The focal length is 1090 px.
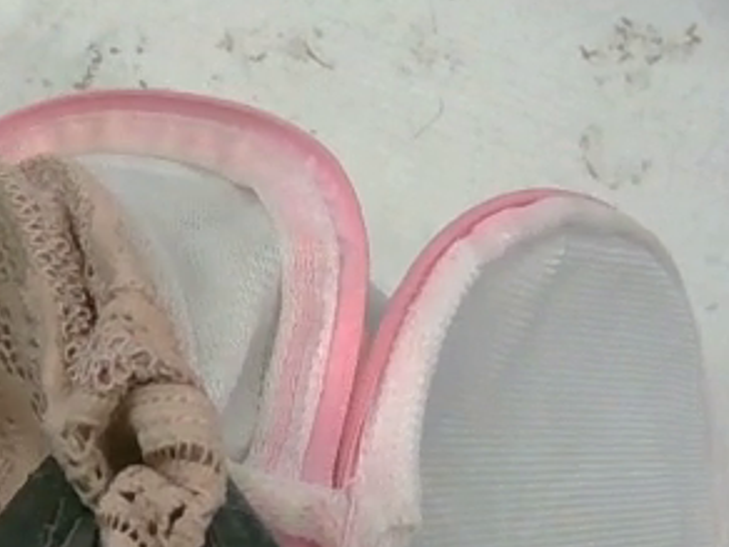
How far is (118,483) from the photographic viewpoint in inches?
4.30

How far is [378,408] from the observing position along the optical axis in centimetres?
16.0

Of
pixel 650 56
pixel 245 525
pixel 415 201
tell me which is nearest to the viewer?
pixel 245 525

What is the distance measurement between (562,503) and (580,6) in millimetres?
228

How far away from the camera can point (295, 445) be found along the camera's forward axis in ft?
0.501

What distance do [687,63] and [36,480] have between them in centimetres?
30.7

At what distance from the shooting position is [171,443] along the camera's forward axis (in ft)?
0.370

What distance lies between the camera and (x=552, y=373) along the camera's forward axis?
212mm

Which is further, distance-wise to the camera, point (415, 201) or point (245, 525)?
point (415, 201)

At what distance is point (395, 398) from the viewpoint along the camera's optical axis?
16.2 cm

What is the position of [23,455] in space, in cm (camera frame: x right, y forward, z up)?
(-5.1, 15.6, -2.7)

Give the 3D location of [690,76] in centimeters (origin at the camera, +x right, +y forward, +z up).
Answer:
(10.1, 37.8, 6.2)

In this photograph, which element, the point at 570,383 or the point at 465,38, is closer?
the point at 570,383

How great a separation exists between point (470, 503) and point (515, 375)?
2.5 cm

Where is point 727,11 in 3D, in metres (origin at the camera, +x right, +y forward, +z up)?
(0.116, 0.392, 0.085)

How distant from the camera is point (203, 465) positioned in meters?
0.113

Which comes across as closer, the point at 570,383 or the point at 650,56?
the point at 570,383

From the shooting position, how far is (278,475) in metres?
0.148

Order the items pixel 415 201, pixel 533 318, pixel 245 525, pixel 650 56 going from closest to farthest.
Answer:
pixel 245 525
pixel 533 318
pixel 415 201
pixel 650 56

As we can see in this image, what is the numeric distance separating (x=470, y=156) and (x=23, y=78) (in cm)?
16.0

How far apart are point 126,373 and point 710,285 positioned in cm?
25.3

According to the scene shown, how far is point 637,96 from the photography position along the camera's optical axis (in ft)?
1.227
